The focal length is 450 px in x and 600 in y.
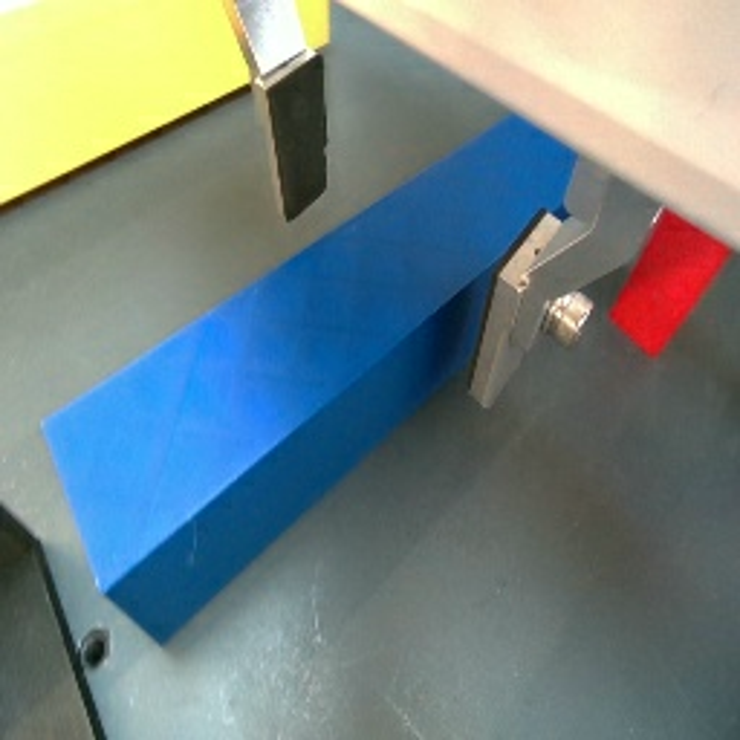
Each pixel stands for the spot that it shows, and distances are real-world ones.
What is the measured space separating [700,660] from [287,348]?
12.8cm

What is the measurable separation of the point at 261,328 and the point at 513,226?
0.267 feet

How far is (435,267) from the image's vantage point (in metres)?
0.131

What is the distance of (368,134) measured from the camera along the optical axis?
0.225m

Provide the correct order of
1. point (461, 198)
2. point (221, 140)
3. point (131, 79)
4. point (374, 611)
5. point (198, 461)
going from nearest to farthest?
point (198, 461) → point (374, 611) → point (461, 198) → point (131, 79) → point (221, 140)

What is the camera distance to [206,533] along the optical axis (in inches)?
4.02

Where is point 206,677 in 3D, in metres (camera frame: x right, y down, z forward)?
(-0.040, 0.059, 0.114)

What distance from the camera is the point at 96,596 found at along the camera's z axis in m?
0.122

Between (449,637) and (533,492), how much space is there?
0.044m

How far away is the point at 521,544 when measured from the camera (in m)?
0.133

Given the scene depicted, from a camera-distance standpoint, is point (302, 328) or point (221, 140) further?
point (221, 140)

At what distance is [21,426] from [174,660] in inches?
3.14

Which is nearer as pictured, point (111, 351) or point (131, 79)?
point (111, 351)

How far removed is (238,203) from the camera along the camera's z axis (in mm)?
197

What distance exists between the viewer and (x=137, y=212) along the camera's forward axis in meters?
0.192

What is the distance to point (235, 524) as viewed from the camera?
10.9 cm

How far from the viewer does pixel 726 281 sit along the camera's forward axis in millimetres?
189

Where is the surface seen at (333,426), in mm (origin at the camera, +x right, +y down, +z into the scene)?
(-7, 11, 118)

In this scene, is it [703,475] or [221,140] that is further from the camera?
[221,140]

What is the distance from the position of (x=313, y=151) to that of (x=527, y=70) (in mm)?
94

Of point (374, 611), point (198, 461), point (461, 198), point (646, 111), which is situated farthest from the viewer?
point (461, 198)

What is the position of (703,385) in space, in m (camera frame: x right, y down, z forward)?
(0.125, 0.004, 0.163)

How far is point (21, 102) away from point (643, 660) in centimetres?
25.4
